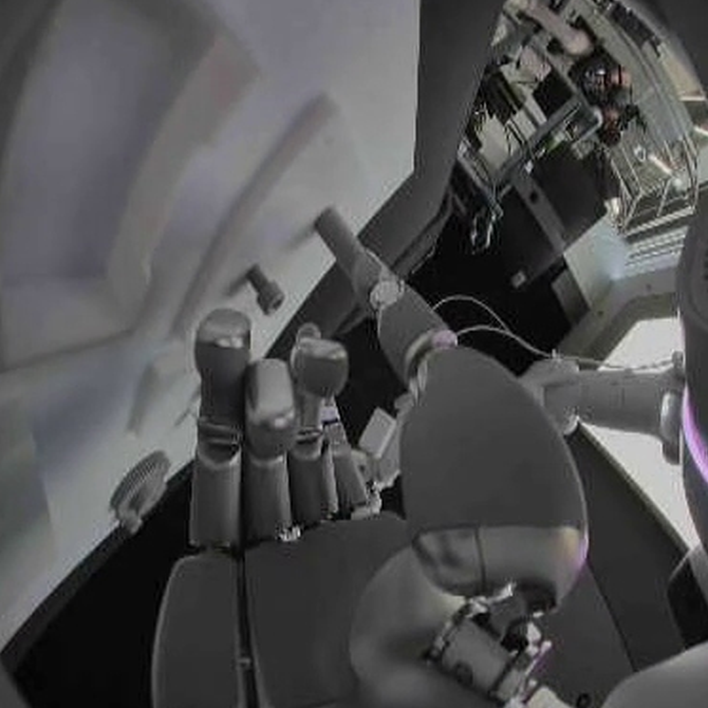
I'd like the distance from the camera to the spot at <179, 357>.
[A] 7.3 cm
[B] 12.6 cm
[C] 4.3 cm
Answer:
B
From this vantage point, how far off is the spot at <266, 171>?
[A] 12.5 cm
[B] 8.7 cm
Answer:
B
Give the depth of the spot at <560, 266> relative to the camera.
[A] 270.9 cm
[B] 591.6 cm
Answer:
A
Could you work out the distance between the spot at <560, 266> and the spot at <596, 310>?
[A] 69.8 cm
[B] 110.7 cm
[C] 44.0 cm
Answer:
A
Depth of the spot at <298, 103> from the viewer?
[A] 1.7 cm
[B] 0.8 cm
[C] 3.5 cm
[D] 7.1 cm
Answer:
D
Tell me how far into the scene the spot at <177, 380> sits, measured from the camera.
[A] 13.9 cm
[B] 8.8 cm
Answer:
A
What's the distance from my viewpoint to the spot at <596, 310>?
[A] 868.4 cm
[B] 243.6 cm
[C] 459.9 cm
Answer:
B
